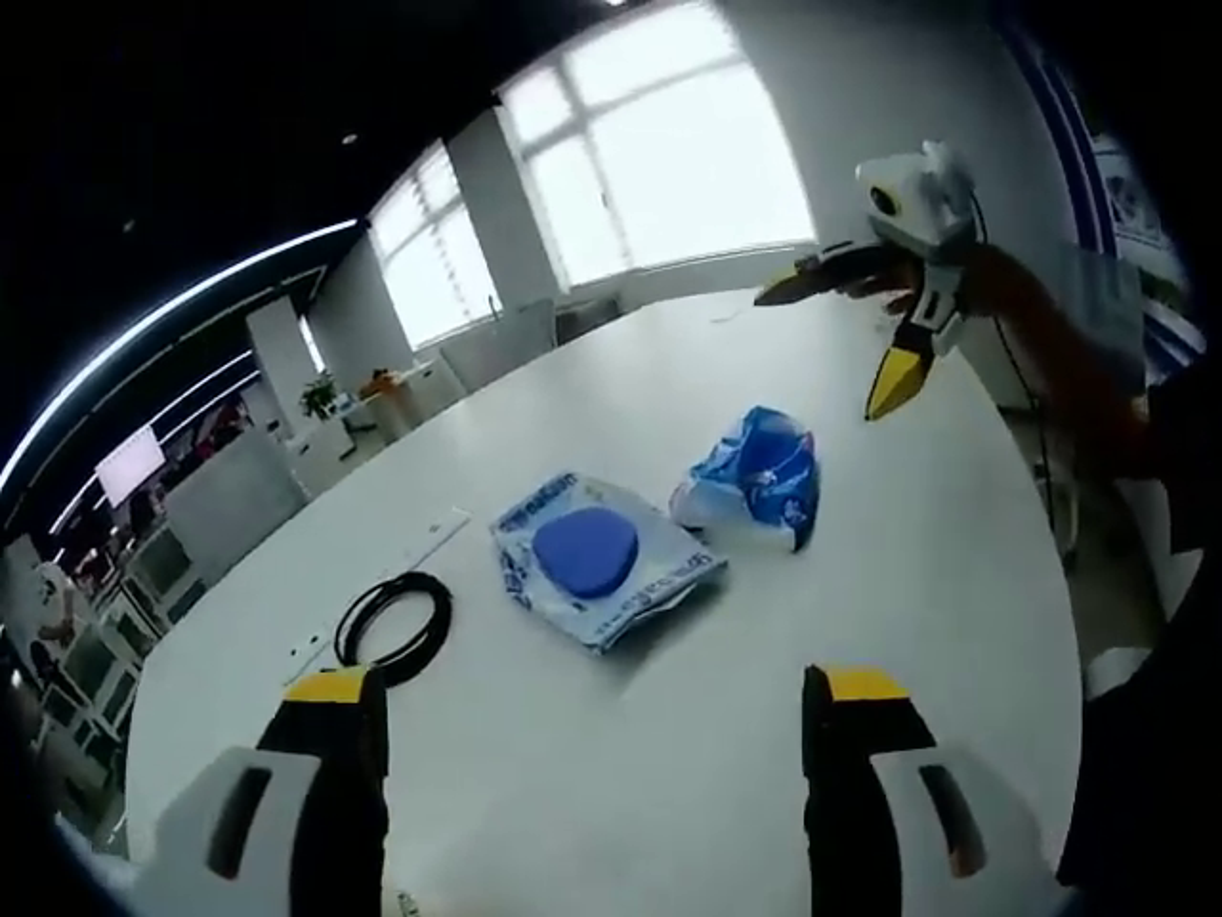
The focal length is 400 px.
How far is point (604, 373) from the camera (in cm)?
82.3
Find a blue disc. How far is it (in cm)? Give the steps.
Location: (604, 554)
Endpoints: (546, 574), (637, 529)
Apparent size = √((637 − 546)² + (574 − 529)²) = 102 px
Physical size ≈ 7.9 cm
Distance = focal length × physical size / apparent size = 400 × 7.9 / 102 = 31.0 cm
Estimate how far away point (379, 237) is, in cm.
353.4
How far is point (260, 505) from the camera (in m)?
0.901
